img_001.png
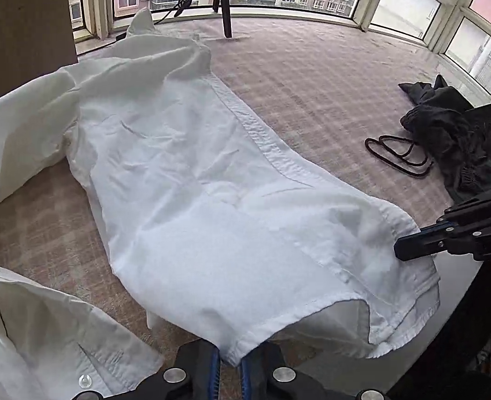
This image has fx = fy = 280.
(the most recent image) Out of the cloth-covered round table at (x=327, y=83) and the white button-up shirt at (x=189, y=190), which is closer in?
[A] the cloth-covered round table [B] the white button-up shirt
B

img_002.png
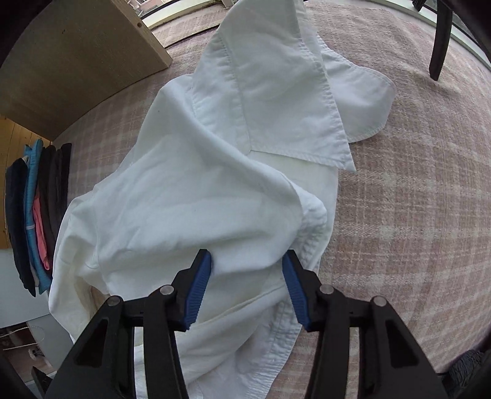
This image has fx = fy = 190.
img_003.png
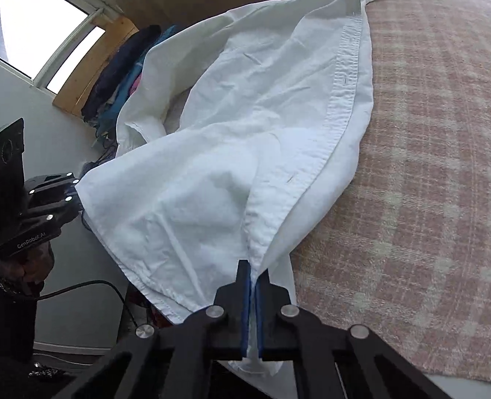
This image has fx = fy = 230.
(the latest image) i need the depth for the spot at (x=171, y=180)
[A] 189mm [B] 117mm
A

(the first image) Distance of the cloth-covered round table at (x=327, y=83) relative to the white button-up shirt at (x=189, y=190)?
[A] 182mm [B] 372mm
B

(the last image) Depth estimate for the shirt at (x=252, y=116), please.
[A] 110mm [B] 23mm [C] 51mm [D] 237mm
D

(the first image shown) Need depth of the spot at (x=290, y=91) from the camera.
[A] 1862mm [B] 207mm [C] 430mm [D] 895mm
C

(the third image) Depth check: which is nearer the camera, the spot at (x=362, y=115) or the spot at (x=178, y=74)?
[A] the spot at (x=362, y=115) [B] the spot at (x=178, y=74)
A

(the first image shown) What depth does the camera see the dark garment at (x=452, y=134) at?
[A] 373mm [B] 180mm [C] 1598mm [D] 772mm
A

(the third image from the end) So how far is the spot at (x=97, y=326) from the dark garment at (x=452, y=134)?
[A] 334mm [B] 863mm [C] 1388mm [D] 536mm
D

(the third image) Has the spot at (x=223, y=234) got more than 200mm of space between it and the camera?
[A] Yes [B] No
B

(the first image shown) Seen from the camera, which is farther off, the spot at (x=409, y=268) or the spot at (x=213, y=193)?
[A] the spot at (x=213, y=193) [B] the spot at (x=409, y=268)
A

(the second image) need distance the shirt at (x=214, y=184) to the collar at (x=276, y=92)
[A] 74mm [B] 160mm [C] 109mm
A

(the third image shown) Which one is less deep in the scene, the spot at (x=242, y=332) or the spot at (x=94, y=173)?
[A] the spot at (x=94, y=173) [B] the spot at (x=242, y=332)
B

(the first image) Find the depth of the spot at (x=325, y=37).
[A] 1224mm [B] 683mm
B

